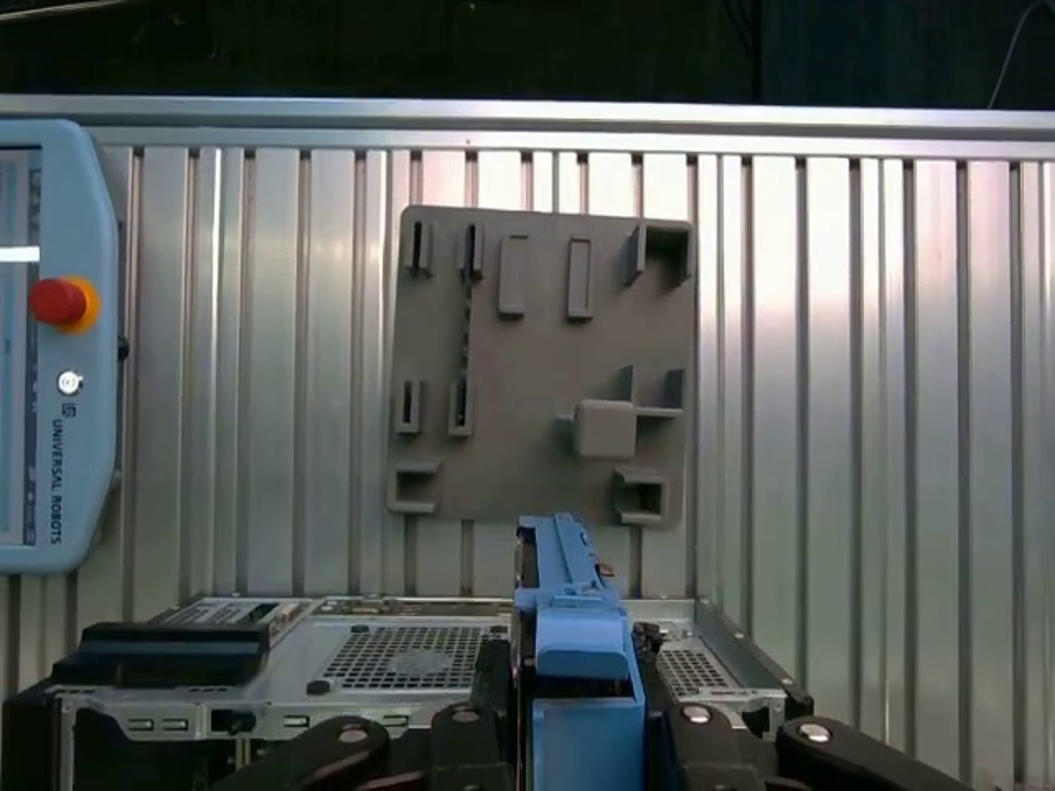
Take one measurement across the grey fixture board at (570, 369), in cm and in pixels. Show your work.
Actual span ≈ 19.8 cm
Endpoints: (394, 361), (689, 375)
Span in pixels = √((689 - 394)² + (375 - 361)²) = 295 px
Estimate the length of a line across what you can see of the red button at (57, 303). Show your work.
Actual span ≈ 2.8 cm
Endpoints: (57, 279), (57, 325)
Span in pixels = 325 - 279 = 46 px
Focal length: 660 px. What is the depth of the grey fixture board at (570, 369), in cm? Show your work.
Distance = focal length · actual span / span in pixels = 660 · 19.8 / 295 = 44.3 cm
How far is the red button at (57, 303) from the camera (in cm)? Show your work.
Distance = focal length · actual span / span in pixels = 660 · 2.8 / 46 = 40.2 cm
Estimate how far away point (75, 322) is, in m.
0.411
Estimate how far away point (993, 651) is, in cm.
46.3
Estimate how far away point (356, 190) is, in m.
0.462
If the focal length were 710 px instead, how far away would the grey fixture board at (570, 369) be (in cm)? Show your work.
Distance = focal length · actual span / span in pixels = 710 · 19.8 / 295 = 47.7 cm
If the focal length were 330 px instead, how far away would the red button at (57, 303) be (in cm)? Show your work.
Distance = focal length · actual span / span in pixels = 330 · 2.8 / 46 = 20.1 cm
